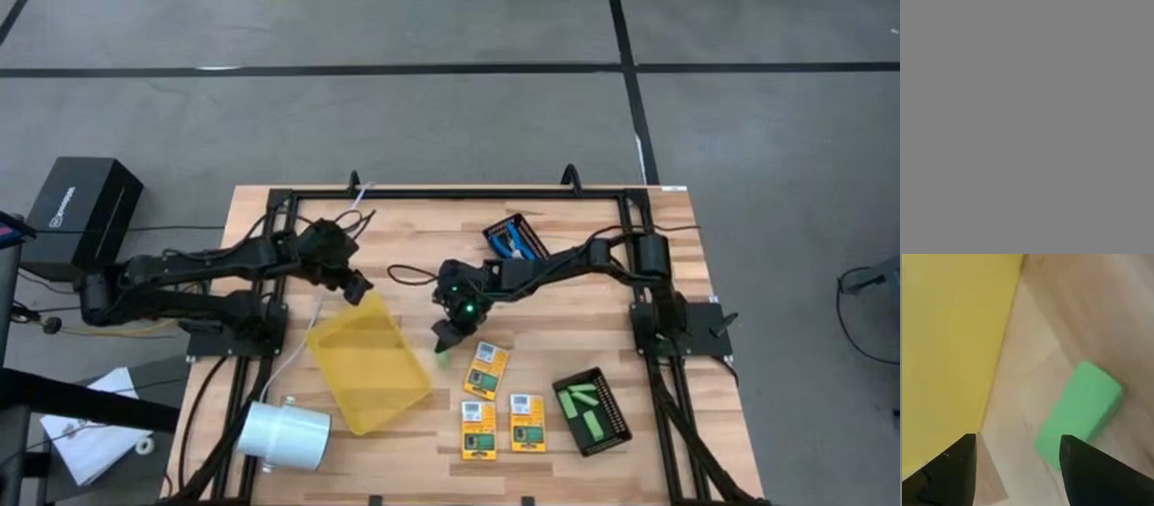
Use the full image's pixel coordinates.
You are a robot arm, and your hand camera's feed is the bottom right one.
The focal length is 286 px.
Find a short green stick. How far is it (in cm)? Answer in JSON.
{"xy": [1079, 415], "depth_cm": 12.5}
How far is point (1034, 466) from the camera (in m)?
0.17
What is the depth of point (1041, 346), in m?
0.15
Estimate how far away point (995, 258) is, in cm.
13.7
